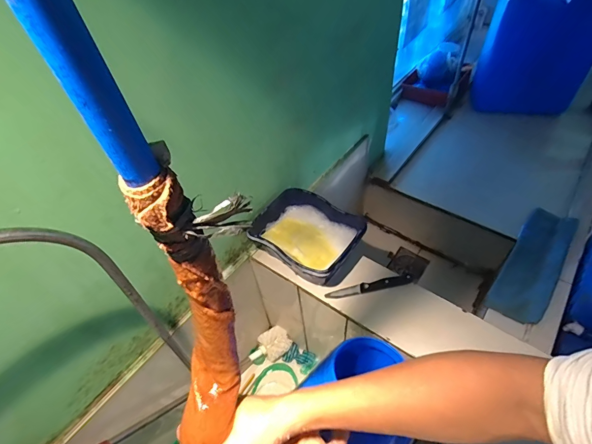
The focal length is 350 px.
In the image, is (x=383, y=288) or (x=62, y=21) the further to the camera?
(x=383, y=288)

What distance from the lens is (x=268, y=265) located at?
2.452ft

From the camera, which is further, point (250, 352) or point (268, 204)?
point (250, 352)

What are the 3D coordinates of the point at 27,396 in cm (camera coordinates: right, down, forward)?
(-37.1, 24.1, 49.5)

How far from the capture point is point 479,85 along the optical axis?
4.616 feet

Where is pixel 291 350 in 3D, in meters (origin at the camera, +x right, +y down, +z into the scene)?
(-0.013, 0.354, 0.967)

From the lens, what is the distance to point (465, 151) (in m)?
1.528

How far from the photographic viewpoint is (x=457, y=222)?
105.4 cm

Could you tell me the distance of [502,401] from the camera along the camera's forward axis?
29.8cm

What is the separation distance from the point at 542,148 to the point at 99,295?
1716mm

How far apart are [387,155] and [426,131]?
0.970 ft

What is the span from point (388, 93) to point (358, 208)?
15.88 inches

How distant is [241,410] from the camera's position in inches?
13.91

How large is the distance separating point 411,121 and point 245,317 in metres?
0.977

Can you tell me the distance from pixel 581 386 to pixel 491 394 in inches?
2.66

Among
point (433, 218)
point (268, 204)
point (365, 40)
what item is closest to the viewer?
point (268, 204)

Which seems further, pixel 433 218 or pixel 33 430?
pixel 433 218

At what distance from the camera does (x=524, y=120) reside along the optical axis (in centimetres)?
144.3

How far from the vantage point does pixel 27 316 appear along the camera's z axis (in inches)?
17.41

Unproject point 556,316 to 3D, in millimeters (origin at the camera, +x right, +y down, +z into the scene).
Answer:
(624, 225, 819)

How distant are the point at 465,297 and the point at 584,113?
3.103 ft

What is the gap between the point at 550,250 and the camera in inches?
35.86

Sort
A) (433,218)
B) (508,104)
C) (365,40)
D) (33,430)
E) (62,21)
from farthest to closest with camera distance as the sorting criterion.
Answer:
1. (508,104)
2. (433,218)
3. (365,40)
4. (33,430)
5. (62,21)
